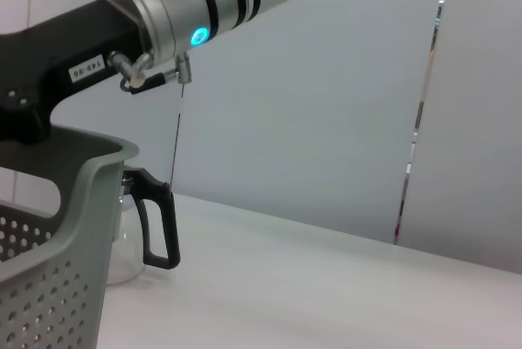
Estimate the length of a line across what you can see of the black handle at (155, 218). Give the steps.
True span ≈ 11.5 cm
Edges: (141, 168), (170, 269)
Span in pixels = sqrt((170 - 141)^2 + (269 - 168)^2) = 105 px
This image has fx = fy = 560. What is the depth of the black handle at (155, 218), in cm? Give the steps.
Distance from the camera = focal length * true span / span in pixels = 560 * 11.5 / 105 = 61.3 cm
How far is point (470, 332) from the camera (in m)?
0.60
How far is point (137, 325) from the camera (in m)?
0.52
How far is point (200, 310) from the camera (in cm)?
56.1
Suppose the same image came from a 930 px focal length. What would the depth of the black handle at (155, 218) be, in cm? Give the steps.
Distance from the camera = focal length * true span / span in pixels = 930 * 11.5 / 105 = 101.9 cm
